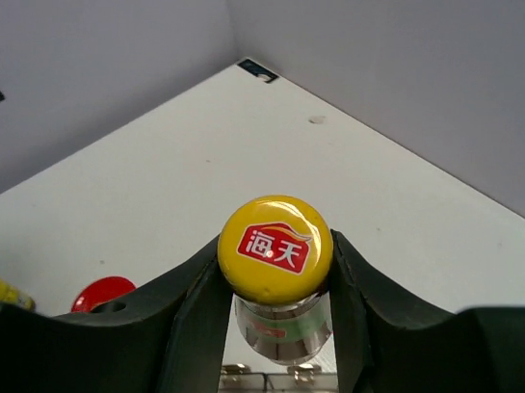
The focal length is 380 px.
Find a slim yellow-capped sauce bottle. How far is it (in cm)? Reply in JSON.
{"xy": [275, 241], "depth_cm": 10.8}
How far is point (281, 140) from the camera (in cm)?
69.5
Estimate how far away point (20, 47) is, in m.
0.583
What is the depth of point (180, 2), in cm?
72.7
